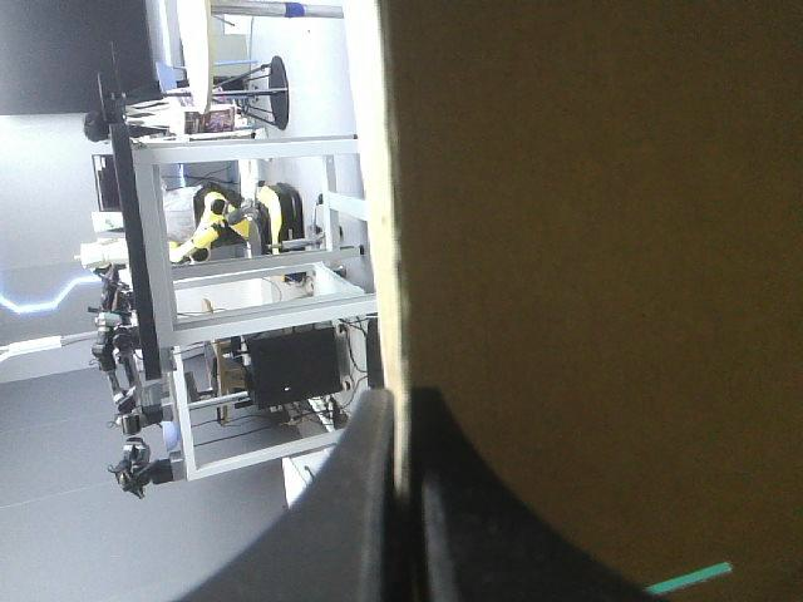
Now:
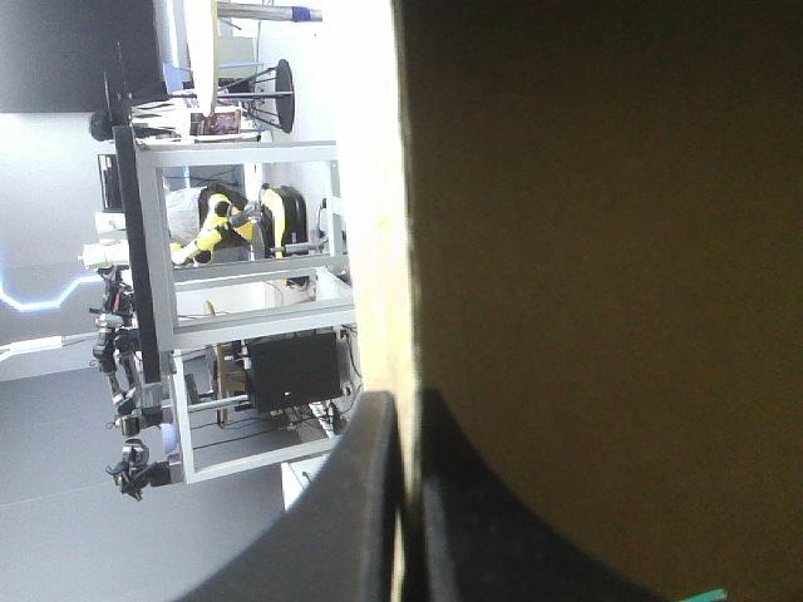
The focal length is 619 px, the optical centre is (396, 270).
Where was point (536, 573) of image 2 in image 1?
on the gripper
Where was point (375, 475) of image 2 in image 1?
on the gripper
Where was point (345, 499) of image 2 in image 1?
on the gripper
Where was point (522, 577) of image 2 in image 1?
on the gripper
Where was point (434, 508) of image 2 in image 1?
on the gripper
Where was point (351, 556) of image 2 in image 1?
on the gripper
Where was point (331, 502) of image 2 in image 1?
on the gripper
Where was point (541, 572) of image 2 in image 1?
on the gripper
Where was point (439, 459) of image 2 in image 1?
on the gripper
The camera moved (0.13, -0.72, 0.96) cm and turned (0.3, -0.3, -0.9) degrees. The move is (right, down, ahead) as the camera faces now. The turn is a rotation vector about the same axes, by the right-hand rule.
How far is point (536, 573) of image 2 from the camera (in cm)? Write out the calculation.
In image 1: it moves with the camera, so can't triangulate
Estimated depth ≈ 6.2 cm
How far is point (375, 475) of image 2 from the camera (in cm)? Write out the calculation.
In image 1: it moves with the camera, so can't triangulate
Estimated depth ≈ 8.5 cm
